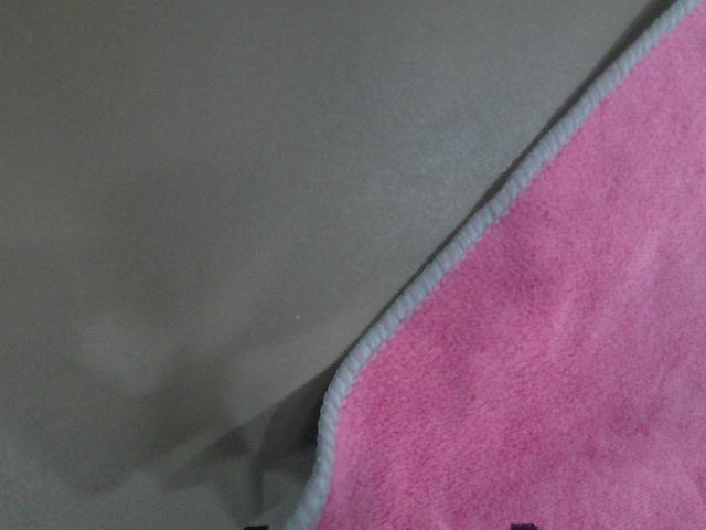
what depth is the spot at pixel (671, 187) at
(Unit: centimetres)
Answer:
Roughly 21 centimetres.
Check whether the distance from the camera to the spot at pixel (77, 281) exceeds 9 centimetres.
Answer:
yes
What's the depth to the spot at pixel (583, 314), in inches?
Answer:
The camera is 8 inches from the spot at pixel (583, 314).
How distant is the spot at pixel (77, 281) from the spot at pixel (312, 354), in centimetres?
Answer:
It's about 7 centimetres.
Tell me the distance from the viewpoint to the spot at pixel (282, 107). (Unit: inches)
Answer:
Estimated at 5 inches.
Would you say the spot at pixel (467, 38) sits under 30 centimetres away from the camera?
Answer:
yes
